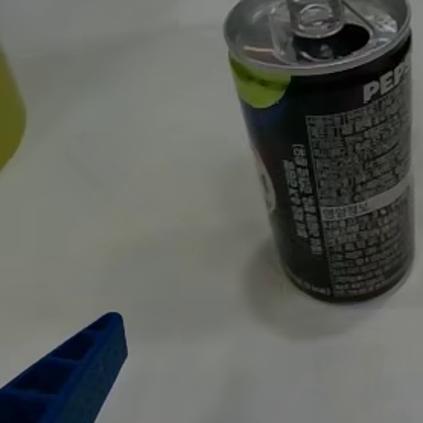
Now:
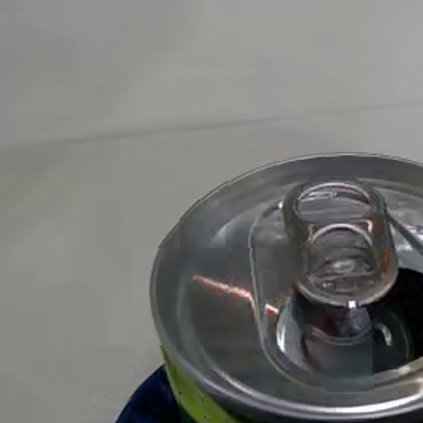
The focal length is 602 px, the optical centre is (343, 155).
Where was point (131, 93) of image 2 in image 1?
[182, 4]
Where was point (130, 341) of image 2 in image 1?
[183, 149]
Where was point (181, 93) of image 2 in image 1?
[220, 3]
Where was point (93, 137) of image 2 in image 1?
[155, 34]
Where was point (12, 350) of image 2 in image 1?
[107, 155]
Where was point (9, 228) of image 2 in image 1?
[99, 91]
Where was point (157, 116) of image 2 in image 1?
[201, 18]
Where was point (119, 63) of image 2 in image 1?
out of view
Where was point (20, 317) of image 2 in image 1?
[110, 138]
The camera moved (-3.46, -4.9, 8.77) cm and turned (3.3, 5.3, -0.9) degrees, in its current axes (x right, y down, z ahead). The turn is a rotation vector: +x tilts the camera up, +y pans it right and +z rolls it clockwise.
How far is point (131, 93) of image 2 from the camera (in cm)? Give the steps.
Same point in image 1: (182, 4)
Lens distortion: small
Without the rotation = (182, 4) rotated by (-3.3, -5.3, 0.9) degrees = (125, 34)
Disparity in y = 34 − 93 = -59 px
Pixels from centre = 34 − 155 = -121 px
Depth = (focal length × move down − pixels from centre × move ahead) / disparity = (602 × (-4.9) − (-121) × 8.77) / (-59) = (-2949.8 − (-1061.17)) / (-59) = -1888.63 / (-59) = 32.0 cm
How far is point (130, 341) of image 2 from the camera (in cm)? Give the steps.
Same point in image 1: (183, 149)
Lens distortion: small
Without the rotation = (183, 149) rotated by (-3.3, -5.3, 0.9) degrees = (121, 181)
Disparity in y = 181 − 341 = -160 px
Pixels from centre = 181 − 155 = 26 px
Depth = (focal length × move down − pixels from centre × move ahead) / disparity = (602 × (-4.9) − 26 × 8.77) / (-160) = (-2949.8 − 228.02) / (-160) = -3177.82 / (-160) = 19.9 cm
